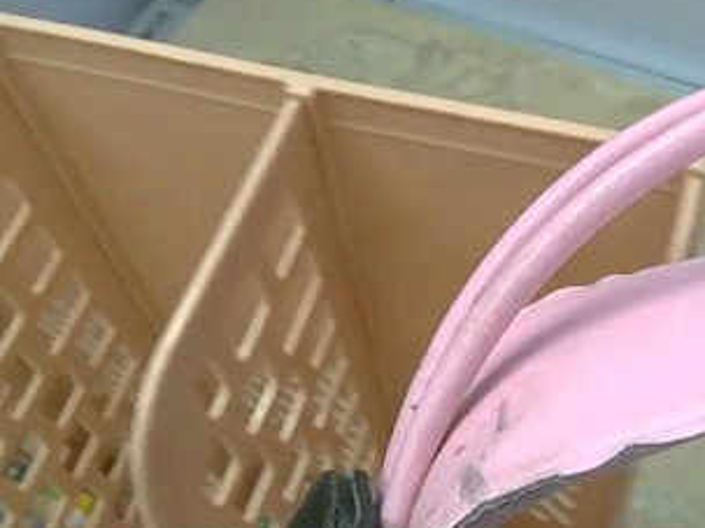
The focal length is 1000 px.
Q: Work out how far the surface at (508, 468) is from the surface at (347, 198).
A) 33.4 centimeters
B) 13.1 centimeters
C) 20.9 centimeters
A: B
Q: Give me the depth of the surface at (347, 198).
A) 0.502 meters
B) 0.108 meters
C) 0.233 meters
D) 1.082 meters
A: C
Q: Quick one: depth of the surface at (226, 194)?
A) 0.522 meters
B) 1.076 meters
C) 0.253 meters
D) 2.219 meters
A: C
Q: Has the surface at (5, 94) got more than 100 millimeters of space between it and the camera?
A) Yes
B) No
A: A
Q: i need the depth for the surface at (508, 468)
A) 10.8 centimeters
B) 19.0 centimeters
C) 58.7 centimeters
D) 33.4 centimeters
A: A
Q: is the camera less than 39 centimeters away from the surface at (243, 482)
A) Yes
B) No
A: A
